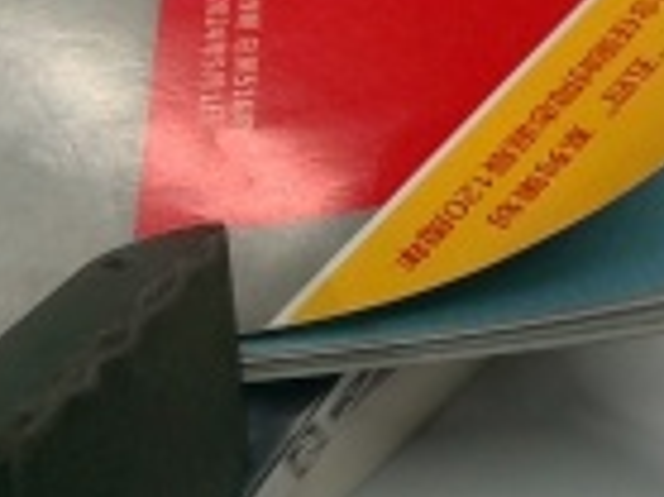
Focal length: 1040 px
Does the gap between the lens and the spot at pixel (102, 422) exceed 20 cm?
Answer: no
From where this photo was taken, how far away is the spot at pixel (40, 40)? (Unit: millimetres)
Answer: approx. 133 mm
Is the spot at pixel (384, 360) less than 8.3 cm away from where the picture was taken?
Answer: no
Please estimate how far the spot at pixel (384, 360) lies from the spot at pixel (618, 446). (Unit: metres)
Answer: approx. 0.037 m
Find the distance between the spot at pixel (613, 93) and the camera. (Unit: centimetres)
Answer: approx. 11.1 cm
